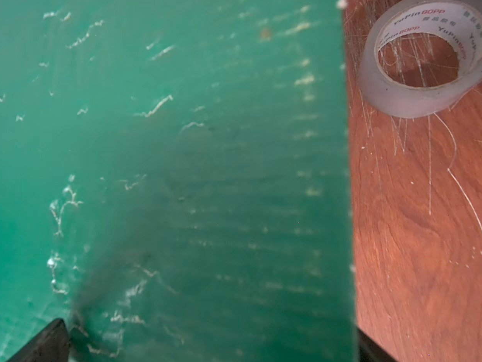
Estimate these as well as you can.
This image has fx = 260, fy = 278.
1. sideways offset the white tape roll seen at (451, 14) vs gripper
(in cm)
right 22.7 cm
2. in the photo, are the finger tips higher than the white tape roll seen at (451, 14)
no
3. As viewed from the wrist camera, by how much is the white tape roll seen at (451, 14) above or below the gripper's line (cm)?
up 11.2 cm
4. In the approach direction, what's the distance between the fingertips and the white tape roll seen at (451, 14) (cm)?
21.8 cm
